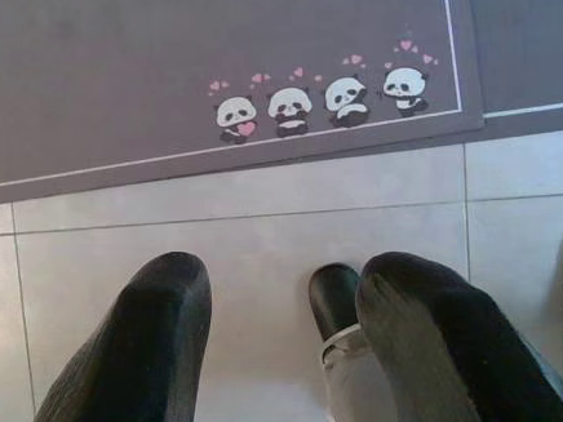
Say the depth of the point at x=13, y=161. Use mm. approximately 672 mm
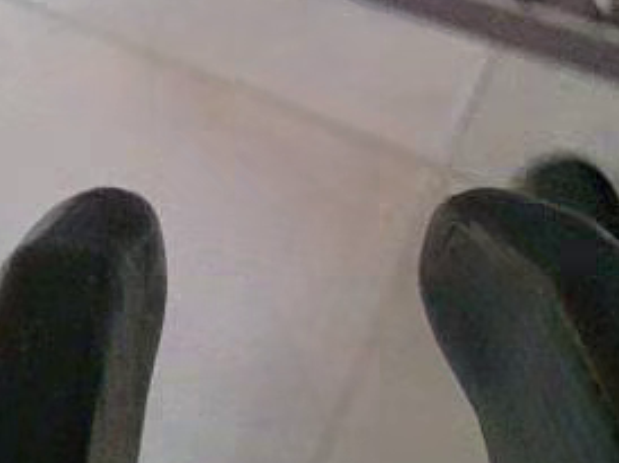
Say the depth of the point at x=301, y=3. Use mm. approximately 631 mm
